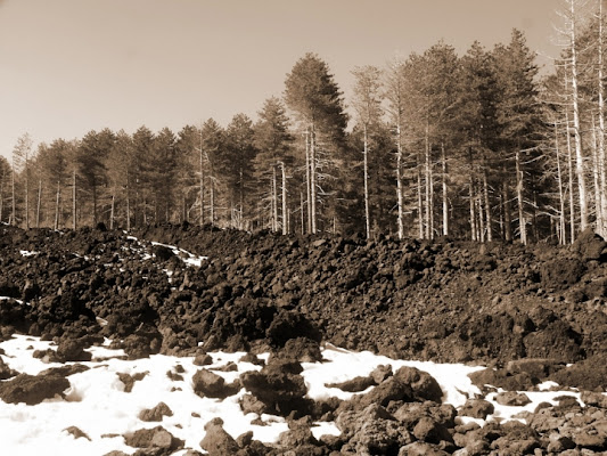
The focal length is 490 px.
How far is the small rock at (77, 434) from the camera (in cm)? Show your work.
Edge pixels: (69, 426), (89, 440)
True span ≈ 34.6 cm
Span in the image = √((89 − 69)² + (440 − 426)²) = 24 px
Depth = focal length × true span / span in the image = 490 × 34.6 / 24 = 706.4 cm
